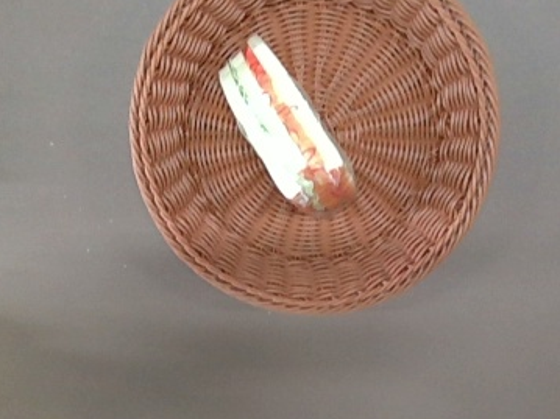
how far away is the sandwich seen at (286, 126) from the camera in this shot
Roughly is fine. About 44 centimetres
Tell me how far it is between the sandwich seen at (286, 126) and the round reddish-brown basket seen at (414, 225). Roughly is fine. About 16 centimetres
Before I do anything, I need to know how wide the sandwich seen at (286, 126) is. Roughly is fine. About 5 centimetres
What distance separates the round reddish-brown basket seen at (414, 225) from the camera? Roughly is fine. About 53 centimetres
